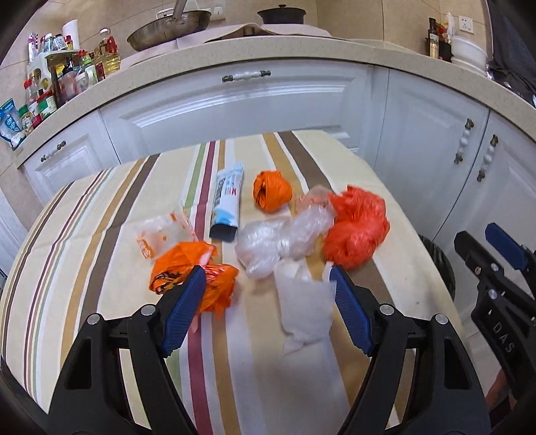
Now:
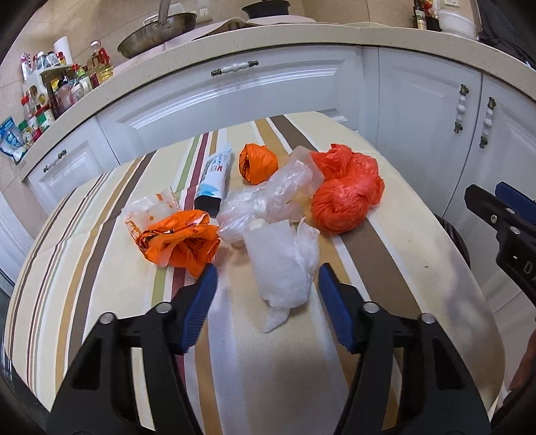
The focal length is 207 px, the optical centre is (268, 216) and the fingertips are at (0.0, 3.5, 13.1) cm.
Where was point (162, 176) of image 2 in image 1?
[169, 185]
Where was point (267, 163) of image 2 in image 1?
[282, 193]
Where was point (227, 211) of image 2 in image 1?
[248, 246]
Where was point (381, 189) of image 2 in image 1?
[386, 231]
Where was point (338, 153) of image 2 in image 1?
[355, 198]
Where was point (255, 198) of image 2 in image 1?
[279, 238]
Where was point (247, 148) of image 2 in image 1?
[264, 176]
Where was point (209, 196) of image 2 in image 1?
[226, 224]
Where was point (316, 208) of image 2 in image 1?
[329, 247]
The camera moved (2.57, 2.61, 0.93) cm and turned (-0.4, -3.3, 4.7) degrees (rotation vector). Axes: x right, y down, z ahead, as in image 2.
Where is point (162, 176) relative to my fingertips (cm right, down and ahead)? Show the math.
In image 1: (169, 185)
Lens distortion: too large to triangulate
Depth ≈ 29.2 cm
Right of the camera ≈ -16.7 cm
Down from the camera ≈ -6.4 cm
Offset = (right, down, depth) - fingertips = (-16.7, -6.4, 29.2) - (0.0, 3.5, 13.1) = (-16.7, -9.9, 16.1) cm
Between the fingers? no
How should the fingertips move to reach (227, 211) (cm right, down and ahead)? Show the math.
In image 1: (248, 246)
Lens distortion: small
Corrected for the turn = (248, 246) rotated by (0.4, 3.3, -4.7) degrees = (262, 245)
Shift in x = 262 - 227 = 35 px
Pixels from centre = 262 - 268 = -6 px
Depth = (focal length × move right - pixels from centre × move ahead) / shift = (207 × 2.57 - (-6) × 0.93) / 35 = (531.99 - (-5.58)) / 35 = 537.57 / 35 = 15.4 cm
Right of the camera = (x - centre x) × depth / focal length = (227 - 268) × 15.4 / 207 = -3.1 cm
Down from the camera = (y - centre y) × depth / focal length = (211 - 216) × 15.4 / 207 = -0.4 cm
Offset = (right, down, depth) - fingertips = (-3.1, -0.4, 15.4) - (0.0, 3.5, 13.1) = (-3.1, -3.9, 2.3) cm
Between the fingers? no
